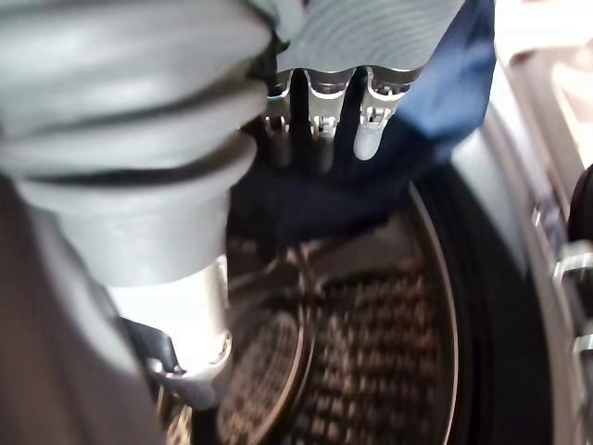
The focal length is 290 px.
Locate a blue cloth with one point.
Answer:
[436, 102]

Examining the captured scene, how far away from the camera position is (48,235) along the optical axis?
0.275 ft

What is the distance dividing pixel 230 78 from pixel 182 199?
0.088ft

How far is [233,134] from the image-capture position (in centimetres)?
6.6

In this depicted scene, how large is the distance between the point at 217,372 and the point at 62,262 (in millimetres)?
57

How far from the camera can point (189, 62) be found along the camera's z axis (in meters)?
0.051

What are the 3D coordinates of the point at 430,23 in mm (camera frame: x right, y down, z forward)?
(37, -53, 73)

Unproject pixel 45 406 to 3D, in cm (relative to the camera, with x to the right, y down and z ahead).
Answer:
(-6.6, 4.7, 8.1)

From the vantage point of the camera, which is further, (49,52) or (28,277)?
(28,277)

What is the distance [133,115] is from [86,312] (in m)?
0.061

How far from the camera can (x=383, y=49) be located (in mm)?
80

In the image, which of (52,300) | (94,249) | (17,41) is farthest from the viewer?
(52,300)

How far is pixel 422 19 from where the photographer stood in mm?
71

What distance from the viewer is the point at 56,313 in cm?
8.7

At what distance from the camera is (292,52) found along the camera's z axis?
81 millimetres

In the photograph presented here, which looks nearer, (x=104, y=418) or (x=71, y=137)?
(x=71, y=137)

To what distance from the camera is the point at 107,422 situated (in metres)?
0.088

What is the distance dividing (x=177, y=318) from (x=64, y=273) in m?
0.040
